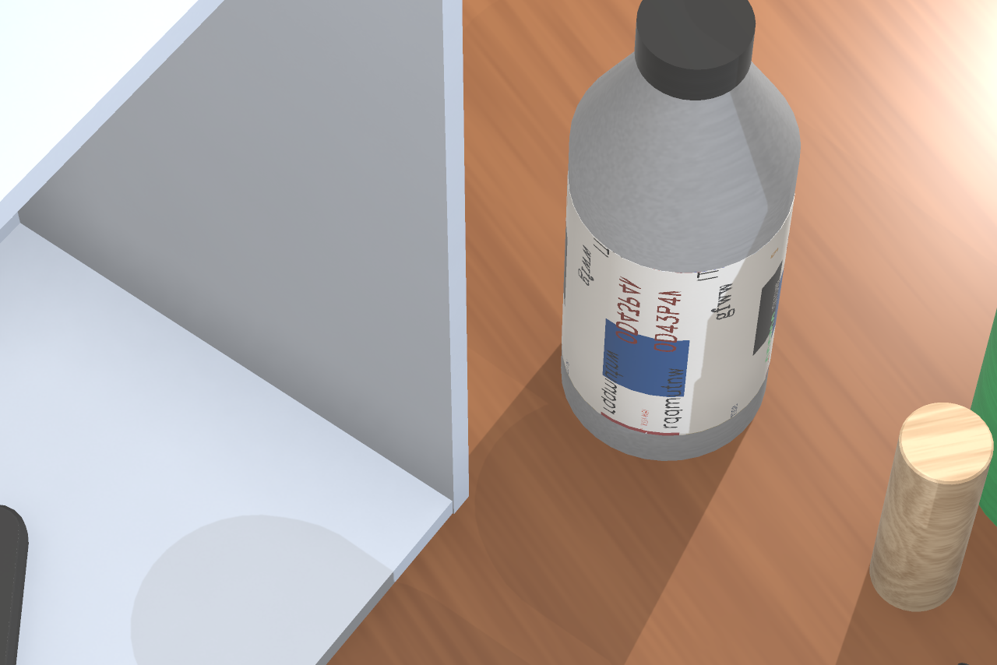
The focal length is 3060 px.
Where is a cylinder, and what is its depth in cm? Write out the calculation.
Location: (930, 505)
Edges: (886, 496), (974, 518)
Apparent span = sqrt((974 - 886)**2 + (518 - 496)**2) = 91 px
Actual span ~ 2.4 cm
Distance = focal length * actual span / apparent span = 3060 * 2.4 / 91 = 80.7 cm
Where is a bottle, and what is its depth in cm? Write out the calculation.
Location: (676, 234)
Edges: (566, 223), (788, 234)
Apparent span = sqrt((788 - 566)**2 + (234 - 223)**2) = 222 px
Actual span ~ 6.0 cm
Distance = focal length * actual span / apparent span = 3060 * 6.0 / 222 = 82.7 cm
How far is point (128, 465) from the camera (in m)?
0.89
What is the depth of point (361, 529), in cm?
87.9
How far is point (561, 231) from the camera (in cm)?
94.1
